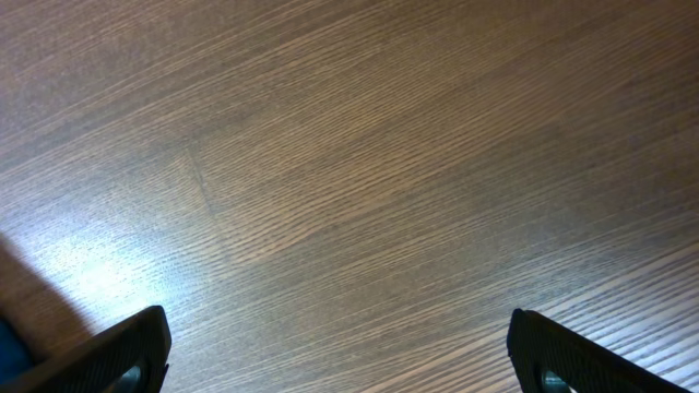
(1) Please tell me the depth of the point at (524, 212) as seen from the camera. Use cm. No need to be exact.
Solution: Roughly 25 cm.
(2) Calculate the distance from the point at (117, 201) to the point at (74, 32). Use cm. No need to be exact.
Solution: About 14 cm apart.
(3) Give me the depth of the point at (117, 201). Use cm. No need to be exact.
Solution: Close to 27 cm.
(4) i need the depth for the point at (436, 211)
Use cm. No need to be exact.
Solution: About 26 cm from the camera.
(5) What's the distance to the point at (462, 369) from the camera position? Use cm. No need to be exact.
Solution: Its depth is about 26 cm.
